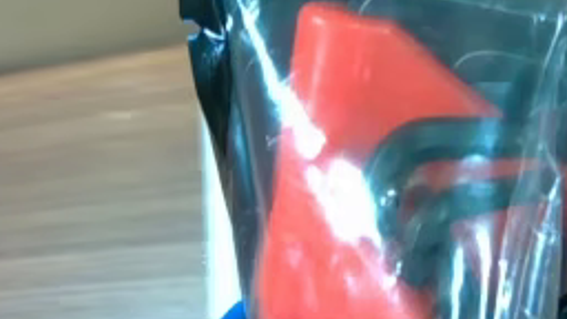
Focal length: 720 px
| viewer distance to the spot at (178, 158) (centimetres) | 30.8 |
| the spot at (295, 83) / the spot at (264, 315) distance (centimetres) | 2.7 |
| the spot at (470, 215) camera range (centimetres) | 7.6 |
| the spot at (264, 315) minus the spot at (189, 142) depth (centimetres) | -22.9 |
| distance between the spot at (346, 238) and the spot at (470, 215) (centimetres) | 1.3 |
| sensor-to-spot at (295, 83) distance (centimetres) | 8.7 |
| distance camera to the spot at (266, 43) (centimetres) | 9.0 |
